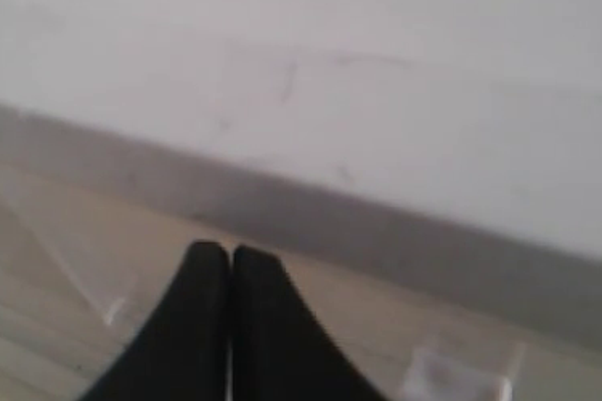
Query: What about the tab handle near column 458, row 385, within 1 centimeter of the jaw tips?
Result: no
